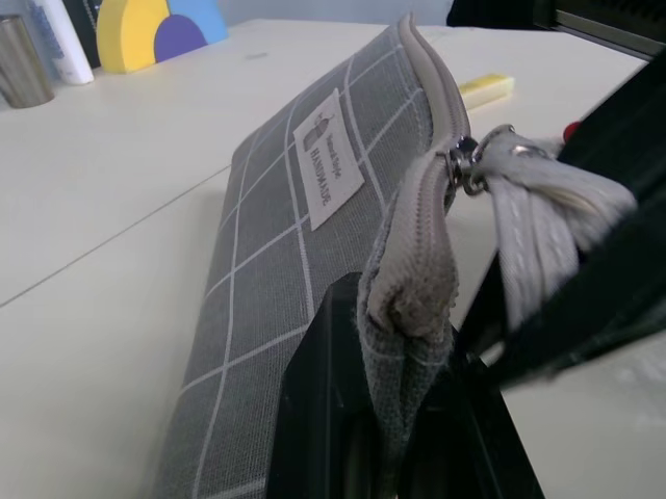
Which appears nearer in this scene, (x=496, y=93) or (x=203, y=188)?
(x=203, y=188)

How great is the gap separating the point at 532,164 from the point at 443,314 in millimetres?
32

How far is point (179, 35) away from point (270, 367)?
636 mm

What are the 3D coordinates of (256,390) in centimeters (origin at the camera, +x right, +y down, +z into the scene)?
(-2.0, 3.6, 10.6)

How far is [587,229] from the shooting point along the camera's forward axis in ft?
0.206

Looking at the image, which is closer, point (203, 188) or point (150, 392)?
point (150, 392)

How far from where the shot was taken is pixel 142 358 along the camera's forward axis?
6.34 inches

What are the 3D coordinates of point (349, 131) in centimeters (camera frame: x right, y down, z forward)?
(0.6, -4.2, 14.3)

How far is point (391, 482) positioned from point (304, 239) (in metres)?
0.082

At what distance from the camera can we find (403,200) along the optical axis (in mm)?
68

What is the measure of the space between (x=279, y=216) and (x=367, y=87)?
56 mm

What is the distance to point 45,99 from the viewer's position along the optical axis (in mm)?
483

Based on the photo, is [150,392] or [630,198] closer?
[630,198]

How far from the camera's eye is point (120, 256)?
223mm

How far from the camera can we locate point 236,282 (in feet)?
0.491

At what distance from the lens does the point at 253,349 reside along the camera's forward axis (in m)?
0.118

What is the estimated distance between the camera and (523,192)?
69mm
